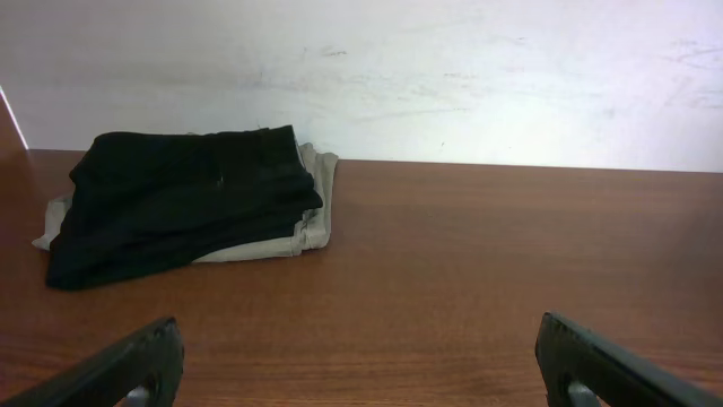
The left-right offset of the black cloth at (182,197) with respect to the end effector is 19.9 centimetres to the left.
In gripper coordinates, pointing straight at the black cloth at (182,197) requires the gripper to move down.
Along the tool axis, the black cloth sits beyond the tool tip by 29.3 centimetres.
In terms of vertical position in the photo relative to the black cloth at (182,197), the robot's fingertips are further down.
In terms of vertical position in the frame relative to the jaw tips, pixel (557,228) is further up.
